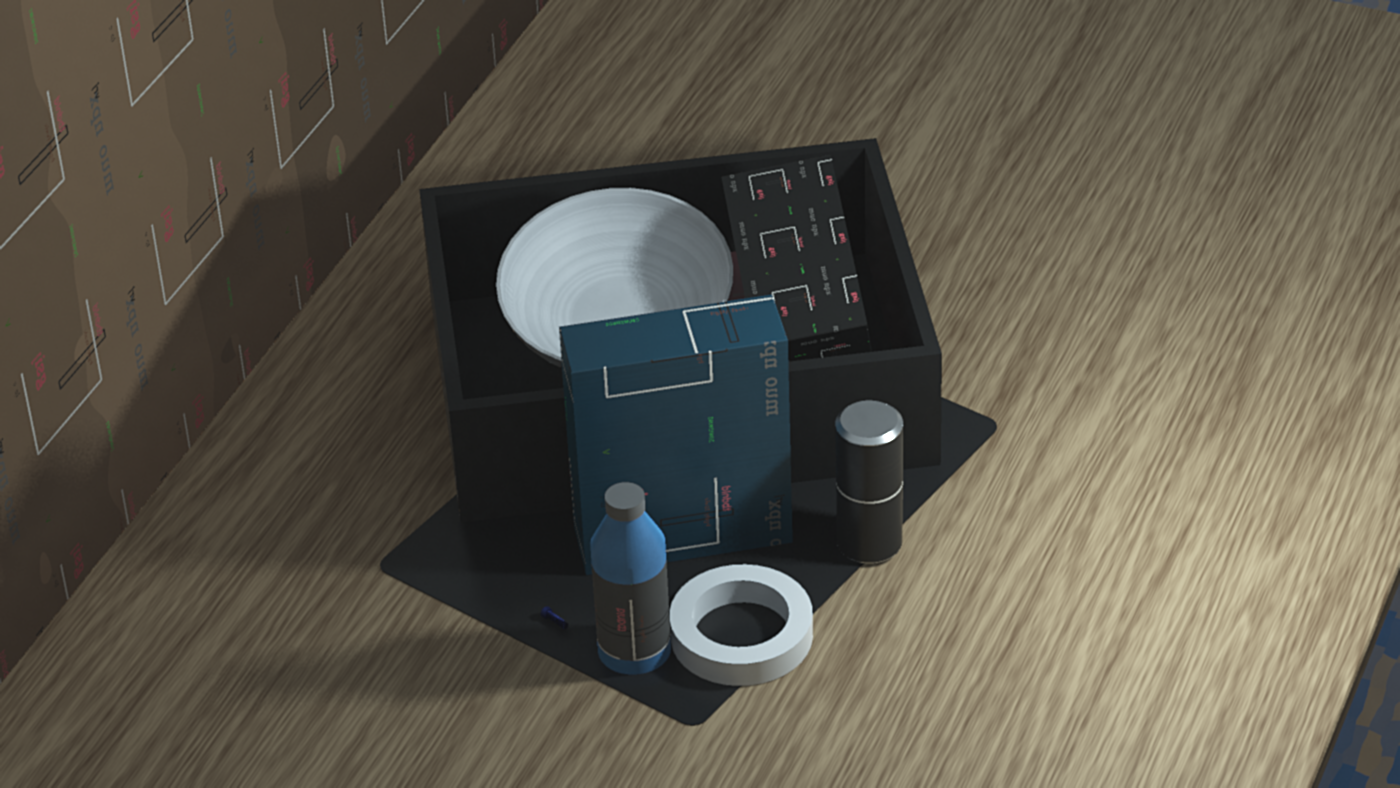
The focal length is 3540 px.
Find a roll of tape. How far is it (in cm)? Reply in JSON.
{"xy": [741, 659], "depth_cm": 273.8}
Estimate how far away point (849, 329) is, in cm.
286.8
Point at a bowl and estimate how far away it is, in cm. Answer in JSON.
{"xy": [609, 263], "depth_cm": 300.4}
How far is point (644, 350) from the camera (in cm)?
273.1
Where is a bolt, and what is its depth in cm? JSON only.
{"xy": [553, 617], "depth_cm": 280.6}
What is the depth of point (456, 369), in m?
2.868
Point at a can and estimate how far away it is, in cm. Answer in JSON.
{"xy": [869, 481], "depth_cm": 278.9}
